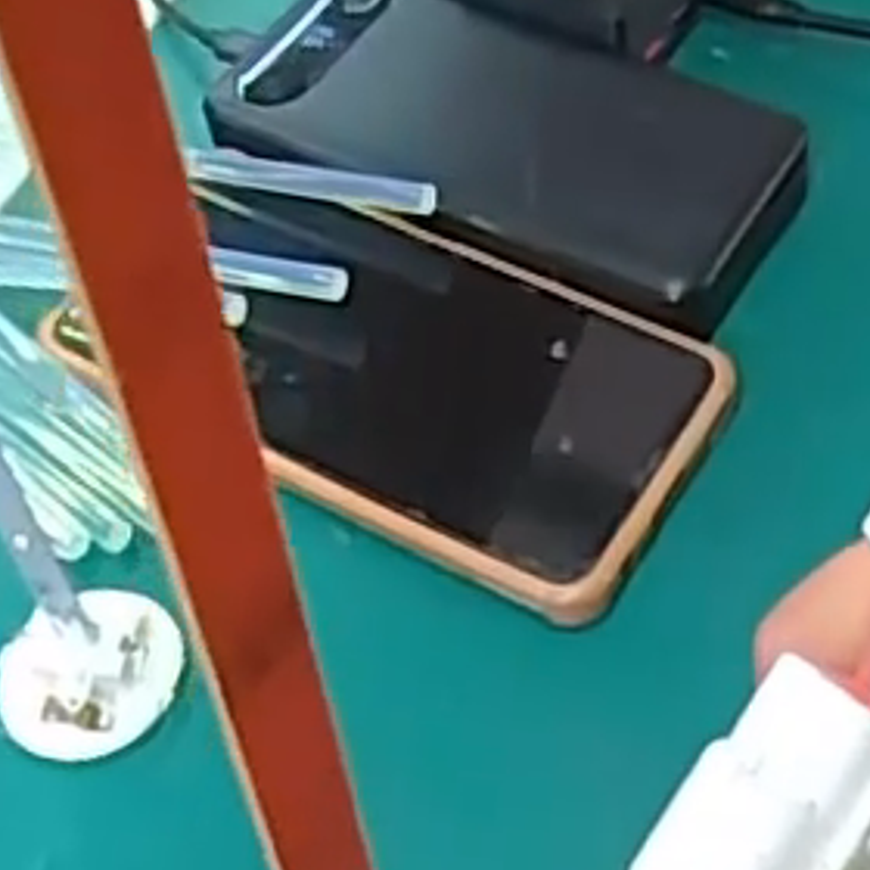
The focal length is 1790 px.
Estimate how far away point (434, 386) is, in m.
0.43
